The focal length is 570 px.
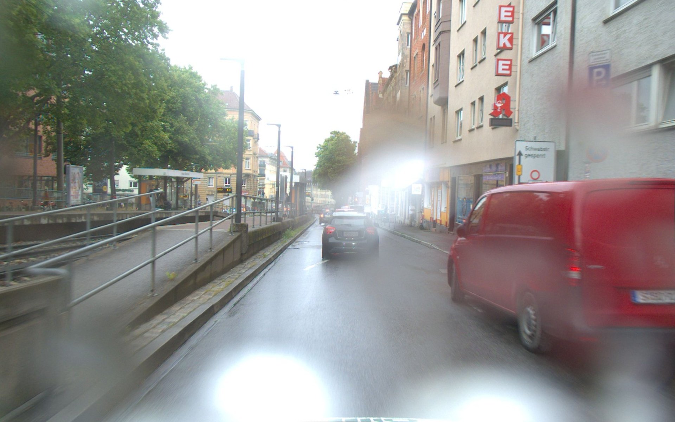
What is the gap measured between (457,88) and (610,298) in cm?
2516

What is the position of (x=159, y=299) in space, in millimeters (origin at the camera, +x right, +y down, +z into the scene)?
(-2277, 1085, 7023)

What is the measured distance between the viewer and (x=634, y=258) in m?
5.36

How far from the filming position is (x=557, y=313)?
5667 mm

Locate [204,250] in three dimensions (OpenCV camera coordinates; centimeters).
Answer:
(-266, 79, 1088)

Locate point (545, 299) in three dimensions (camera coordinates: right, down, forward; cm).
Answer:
(210, 91, 589)

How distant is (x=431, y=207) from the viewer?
37.2 meters

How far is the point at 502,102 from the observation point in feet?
64.7

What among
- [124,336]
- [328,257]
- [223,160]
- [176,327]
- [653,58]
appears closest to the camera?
[124,336]

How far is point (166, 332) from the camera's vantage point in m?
6.01

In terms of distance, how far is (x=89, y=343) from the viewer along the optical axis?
5200 mm

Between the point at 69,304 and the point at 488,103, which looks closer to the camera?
the point at 69,304

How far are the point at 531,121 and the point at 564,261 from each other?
1386 cm

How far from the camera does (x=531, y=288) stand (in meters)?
6.43

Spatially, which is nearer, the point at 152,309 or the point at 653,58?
the point at 152,309

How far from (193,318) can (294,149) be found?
27.1m

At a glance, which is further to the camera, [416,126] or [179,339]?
[416,126]

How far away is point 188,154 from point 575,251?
61.0 m

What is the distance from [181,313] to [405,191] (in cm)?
4498

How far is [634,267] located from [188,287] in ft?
19.6

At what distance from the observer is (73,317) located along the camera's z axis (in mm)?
4286

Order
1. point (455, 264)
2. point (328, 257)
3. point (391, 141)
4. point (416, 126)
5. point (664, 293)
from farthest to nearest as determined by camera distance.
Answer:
1. point (391, 141)
2. point (416, 126)
3. point (328, 257)
4. point (455, 264)
5. point (664, 293)

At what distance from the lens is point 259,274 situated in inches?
502
